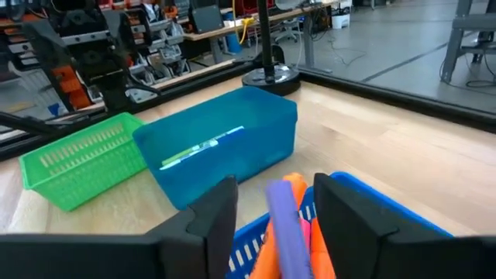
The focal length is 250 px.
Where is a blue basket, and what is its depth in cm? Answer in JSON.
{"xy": [249, 108], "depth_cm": 38.7}
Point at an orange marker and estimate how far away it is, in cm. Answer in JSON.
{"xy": [266, 254], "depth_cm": 15.4}
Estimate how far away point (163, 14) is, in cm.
185.6
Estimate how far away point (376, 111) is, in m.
0.389
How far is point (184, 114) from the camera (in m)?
0.352
